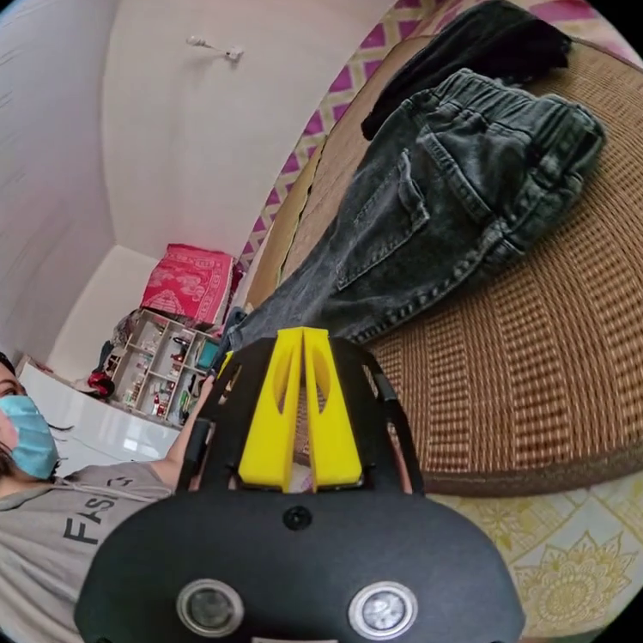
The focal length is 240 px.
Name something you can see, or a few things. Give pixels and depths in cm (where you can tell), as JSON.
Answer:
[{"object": "shelf", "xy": [165, 350], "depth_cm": 252.5}, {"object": "person", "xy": [19, 462]}, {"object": "woven mat", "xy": [578, 341]}, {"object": "black garment", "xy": [474, 49]}, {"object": "grey jeans", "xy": [439, 204], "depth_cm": 20.1}, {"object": "patterned floor", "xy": [578, 546]}]

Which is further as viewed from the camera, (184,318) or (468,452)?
(184,318)

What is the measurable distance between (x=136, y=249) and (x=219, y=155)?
6.867ft

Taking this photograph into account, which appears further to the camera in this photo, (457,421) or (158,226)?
(158,226)

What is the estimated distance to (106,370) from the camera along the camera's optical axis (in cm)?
202.3

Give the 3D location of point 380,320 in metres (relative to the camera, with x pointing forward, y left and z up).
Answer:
(0.266, -0.066, 0.001)

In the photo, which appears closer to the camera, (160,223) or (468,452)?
(468,452)

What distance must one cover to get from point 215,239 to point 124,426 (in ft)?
7.176

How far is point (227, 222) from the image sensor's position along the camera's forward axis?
2348 mm

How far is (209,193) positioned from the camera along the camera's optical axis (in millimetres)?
2040

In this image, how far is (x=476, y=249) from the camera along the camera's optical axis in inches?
6.79

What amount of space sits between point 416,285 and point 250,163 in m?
2.129

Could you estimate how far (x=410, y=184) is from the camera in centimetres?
23.3

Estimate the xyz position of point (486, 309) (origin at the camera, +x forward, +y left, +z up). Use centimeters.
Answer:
(18.2, -14.2, 1.1)

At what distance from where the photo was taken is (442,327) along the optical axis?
0.719 feet

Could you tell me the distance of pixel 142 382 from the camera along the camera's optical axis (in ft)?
7.396

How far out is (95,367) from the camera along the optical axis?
2.049 m

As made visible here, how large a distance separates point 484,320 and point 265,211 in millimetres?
2357
